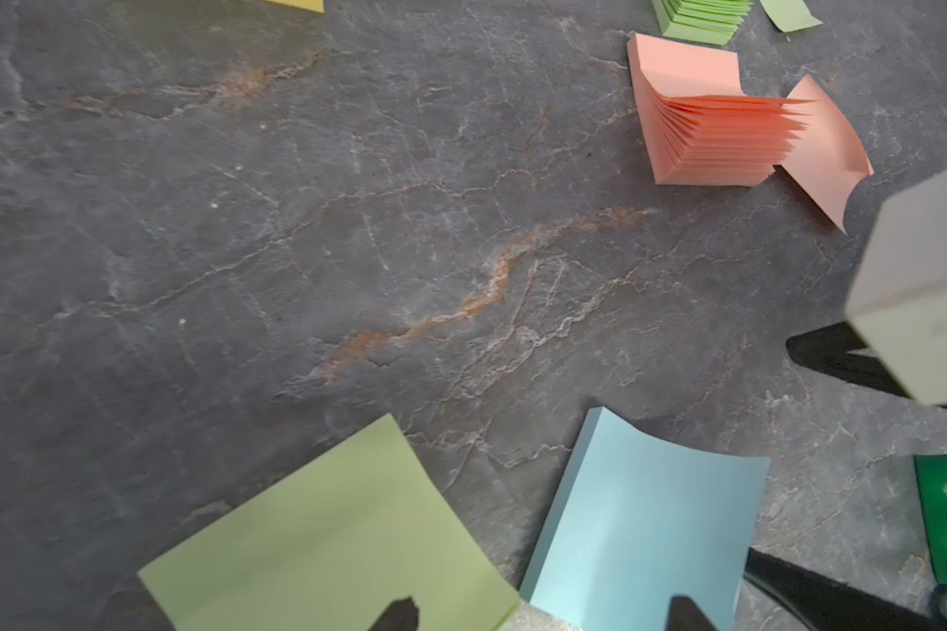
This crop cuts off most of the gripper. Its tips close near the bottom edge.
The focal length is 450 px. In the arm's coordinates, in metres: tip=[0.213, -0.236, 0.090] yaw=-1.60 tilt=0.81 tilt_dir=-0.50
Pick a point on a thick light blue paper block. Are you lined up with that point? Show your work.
Thick light blue paper block: pixel (656, 507)
Spot straight below the gripper: (464, 581)
Gap right in the image ≈ 0.073 m
Gap up in the image ≈ 0.019 m
Image right, in the arm's axes = (cos(yaw), sin(yaw)) = (cos(-1.60), sin(-1.60)) = (-0.029, -1.000)
Image up, in the arm's axes = (-sin(yaw), cos(yaw)) = (1.000, -0.029)
Move = gap right · image right + gap up · image up = 0.073 · (-0.029, -1.000) + 0.019 · (1.000, -0.029) = (0.017, -0.074) m
Target = tip + move = (0.213, -0.236) + (0.017, -0.074) = (0.230, -0.310) m
Length of the move = √(0.017² + (-0.074)²) = 0.076 m
Lined up (within 0.02 m)? 0.076 ≥ 0.02, so no
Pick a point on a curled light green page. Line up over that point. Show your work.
Curled light green page: pixel (797, 14)
Spot straight below the gripper: (464, 581)
Gap right in the image ≈ 0.239 m
Gap up in the image ≈ 0.334 m
Image right, in the arm's axes = (cos(yaw), sin(yaw)) = (cos(-1.60), sin(-1.60)) = (-0.029, -1.000)
Image up, in the arm's axes = (-sin(yaw), cos(yaw)) = (1.000, -0.029)
Move = gap right · image right + gap up · image up = 0.239 · (-0.029, -1.000) + 0.334 · (1.000, -0.029) = (0.327, -0.249) m
Target = tip + move = (0.213, -0.236) + (0.327, -0.249) = (0.540, -0.485) m
Length of the move = √(0.327² + (-0.249)²) = 0.411 m
Already lined up (within 0.02 m)? 0.411 ≥ 0.02, so no
